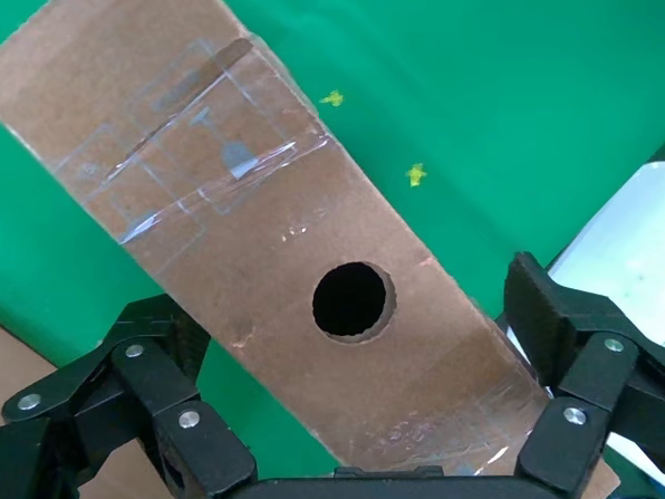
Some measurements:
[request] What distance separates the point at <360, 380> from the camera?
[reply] 4.9 in
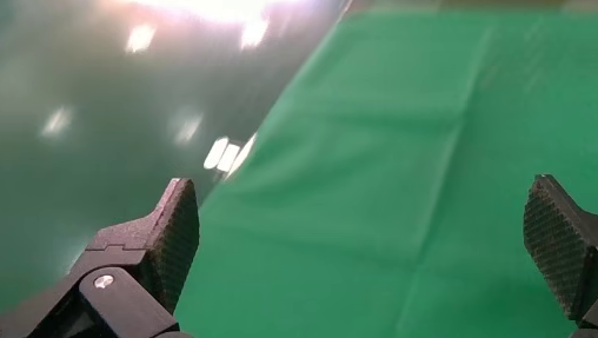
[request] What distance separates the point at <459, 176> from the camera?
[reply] 25.2 in
